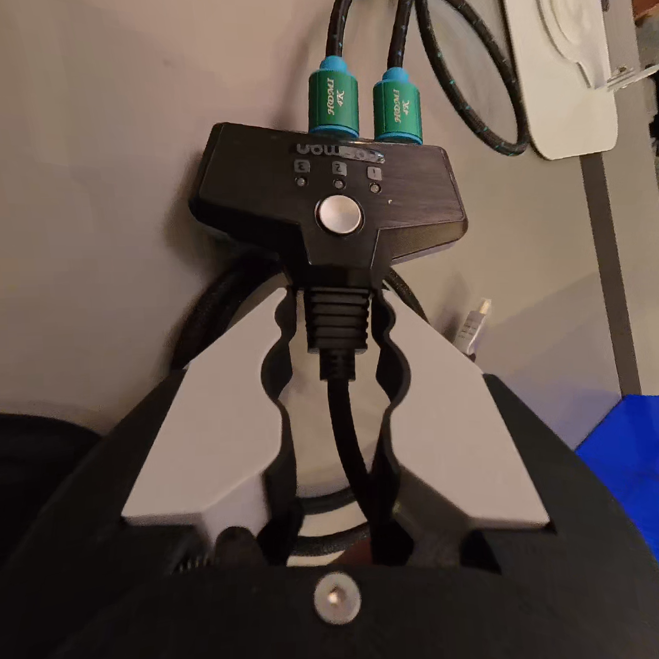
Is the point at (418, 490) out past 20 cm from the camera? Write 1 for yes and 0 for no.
0
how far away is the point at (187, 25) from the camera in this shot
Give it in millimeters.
148 mm
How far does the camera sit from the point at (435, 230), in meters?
0.144 m
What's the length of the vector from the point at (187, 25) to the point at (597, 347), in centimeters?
36.5 cm
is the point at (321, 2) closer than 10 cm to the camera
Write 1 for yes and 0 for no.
0
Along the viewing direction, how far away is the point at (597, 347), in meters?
0.333 m
